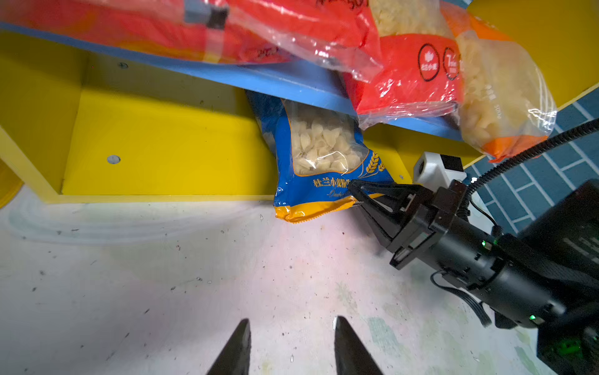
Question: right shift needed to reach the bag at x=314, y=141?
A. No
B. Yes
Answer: B

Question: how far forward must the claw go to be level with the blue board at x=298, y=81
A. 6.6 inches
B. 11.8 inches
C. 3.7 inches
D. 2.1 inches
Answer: C

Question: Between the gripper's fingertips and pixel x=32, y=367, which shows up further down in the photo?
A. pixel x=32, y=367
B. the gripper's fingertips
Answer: A

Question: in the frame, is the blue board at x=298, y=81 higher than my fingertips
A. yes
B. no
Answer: A

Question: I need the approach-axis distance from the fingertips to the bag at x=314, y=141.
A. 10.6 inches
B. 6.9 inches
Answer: B

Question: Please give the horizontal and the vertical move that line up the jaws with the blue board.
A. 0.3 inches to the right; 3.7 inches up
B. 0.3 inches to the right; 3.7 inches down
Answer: A

